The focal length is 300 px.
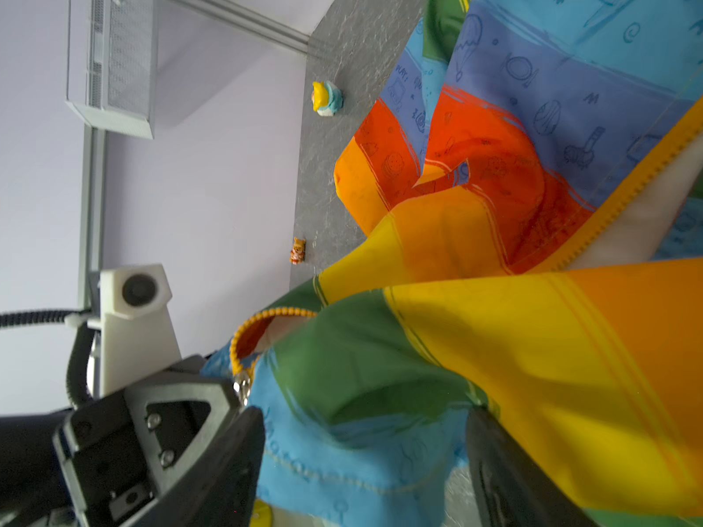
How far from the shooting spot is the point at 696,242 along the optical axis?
119 millimetres

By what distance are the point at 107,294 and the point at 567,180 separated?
28.3 centimetres

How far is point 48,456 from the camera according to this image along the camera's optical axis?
0.199 m

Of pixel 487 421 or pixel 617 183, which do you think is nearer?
pixel 487 421

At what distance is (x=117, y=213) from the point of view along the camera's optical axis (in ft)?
1.964

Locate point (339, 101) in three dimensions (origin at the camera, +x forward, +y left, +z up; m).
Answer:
(0.469, 0.018, 0.245)

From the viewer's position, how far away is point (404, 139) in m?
0.318

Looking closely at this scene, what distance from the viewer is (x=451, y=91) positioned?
213 millimetres

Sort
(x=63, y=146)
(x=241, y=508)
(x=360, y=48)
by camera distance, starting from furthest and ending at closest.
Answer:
(x=63, y=146) → (x=360, y=48) → (x=241, y=508)

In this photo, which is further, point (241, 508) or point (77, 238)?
point (77, 238)

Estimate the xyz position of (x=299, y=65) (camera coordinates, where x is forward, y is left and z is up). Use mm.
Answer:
(706, 123, 450)

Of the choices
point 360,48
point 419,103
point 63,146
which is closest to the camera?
point 419,103

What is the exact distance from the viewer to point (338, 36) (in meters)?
0.508

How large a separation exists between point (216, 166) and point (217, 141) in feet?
0.171

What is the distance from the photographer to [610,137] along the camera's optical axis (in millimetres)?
142

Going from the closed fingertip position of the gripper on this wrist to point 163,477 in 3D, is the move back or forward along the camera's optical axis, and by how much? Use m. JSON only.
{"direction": "forward", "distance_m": 0.076}

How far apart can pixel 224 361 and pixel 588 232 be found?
0.206 meters

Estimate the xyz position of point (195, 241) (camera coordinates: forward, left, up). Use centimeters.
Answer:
(65.7, 33.8, 4.6)

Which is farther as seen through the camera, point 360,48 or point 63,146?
point 63,146

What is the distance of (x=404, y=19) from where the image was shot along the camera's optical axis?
336 mm

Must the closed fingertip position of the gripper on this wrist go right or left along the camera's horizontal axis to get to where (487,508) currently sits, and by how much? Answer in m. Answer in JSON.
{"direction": "right", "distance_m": 0.034}

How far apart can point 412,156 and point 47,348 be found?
735mm

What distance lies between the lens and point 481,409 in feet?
0.287

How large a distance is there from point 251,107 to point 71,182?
369 mm

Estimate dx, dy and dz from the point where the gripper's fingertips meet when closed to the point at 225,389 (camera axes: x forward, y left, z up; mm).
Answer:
(58, 66, -12)

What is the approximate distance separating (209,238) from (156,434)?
1.812 feet

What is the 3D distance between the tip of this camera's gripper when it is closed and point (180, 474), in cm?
13.5
